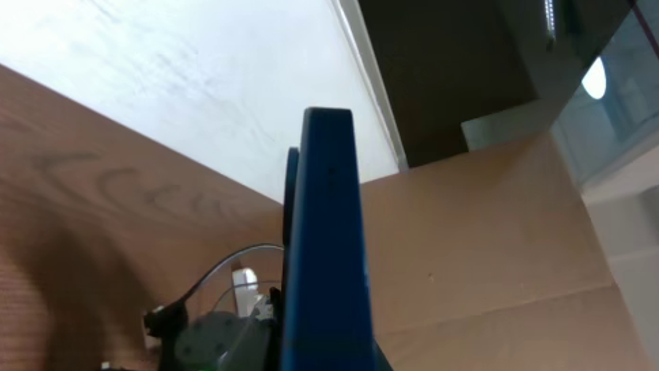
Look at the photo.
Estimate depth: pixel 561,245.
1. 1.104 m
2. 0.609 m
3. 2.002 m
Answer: 1
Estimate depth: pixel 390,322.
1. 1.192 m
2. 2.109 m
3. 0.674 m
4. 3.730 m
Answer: 1
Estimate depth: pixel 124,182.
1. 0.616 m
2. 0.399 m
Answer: 1
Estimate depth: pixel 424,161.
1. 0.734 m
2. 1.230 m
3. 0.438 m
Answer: 2
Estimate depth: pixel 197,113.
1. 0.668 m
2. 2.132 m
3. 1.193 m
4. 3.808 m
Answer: 1
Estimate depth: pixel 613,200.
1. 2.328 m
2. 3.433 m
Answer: 2
